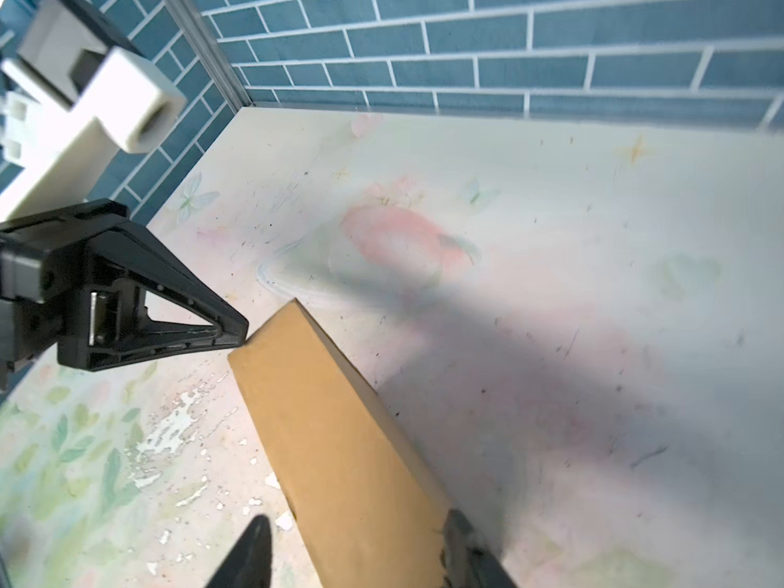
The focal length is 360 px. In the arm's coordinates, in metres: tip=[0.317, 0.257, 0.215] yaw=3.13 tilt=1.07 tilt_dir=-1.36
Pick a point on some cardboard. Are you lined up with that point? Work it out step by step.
Cardboard: at (369, 503)
Where the gripper would land if lowered vertically: (399, 538)
Error right in the image ≈ -0.012 m
Error up in the image ≈ 0.012 m
Image right, in the arm's axes = (cos(yaw), sin(yaw)) = (cos(3.13), sin(3.13)) = (-1.000, 0.012)
Image up, in the arm's axes = (-sin(yaw), cos(yaw)) = (-0.012, -1.000)
Move = error right × image right + error up × image up = -0.012 × (-1.000, 0.012) + 0.012 × (-0.012, -1.000) = (0.012, -0.012) m
Target = tip + move = (0.317, 0.257) + (0.012, -0.012) = (0.329, 0.245) m
Length of the move = √(0.012² + (-0.012)²) = 0.017 m
Lined up (within 0.02 m)? 0.017 < 0.02, so yes
